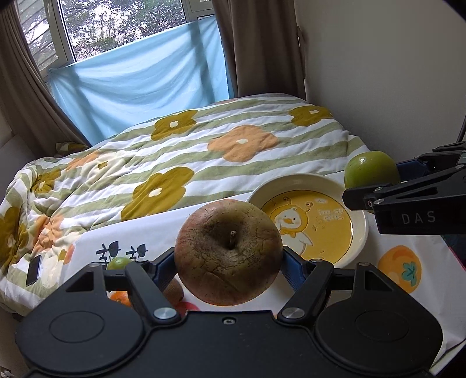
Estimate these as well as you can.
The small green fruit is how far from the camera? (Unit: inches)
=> Approx. 11.5 inches
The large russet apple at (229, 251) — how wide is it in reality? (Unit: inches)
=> Approx. 2.5 inches
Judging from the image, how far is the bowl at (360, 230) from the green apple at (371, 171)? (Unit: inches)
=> Approx. 6.9 inches
